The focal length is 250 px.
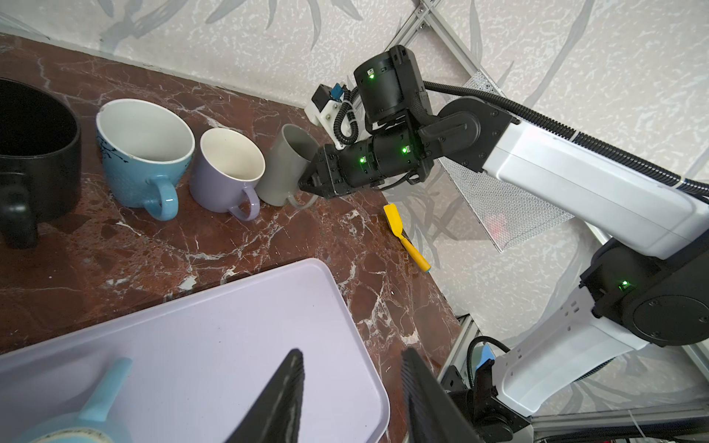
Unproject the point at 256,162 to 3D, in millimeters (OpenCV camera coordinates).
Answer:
(-147, -83, 379)

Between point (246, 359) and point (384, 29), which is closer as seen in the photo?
point (246, 359)

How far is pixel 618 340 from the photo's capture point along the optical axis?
27.7 cm

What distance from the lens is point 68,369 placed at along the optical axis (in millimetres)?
216

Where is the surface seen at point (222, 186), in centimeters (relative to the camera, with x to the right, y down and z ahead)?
(-17.5, -4.3, 33.2)

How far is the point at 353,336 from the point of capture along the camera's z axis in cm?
42.3

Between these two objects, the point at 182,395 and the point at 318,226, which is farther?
the point at 318,226

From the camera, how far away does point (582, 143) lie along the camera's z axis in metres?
0.235

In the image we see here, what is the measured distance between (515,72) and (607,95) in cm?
18.2

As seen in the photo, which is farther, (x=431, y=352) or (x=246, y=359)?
(x=431, y=352)

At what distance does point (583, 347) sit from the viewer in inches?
11.75

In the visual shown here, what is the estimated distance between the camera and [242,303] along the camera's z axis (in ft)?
1.104

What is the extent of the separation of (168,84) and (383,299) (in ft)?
1.823

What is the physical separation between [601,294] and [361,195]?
1.619 ft

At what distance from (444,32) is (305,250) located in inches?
24.92

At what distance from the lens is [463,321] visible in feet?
2.355

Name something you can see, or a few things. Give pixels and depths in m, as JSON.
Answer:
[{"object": "grey mug", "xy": [285, 168], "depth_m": 0.385}]

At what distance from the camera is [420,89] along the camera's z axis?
10.78 inches
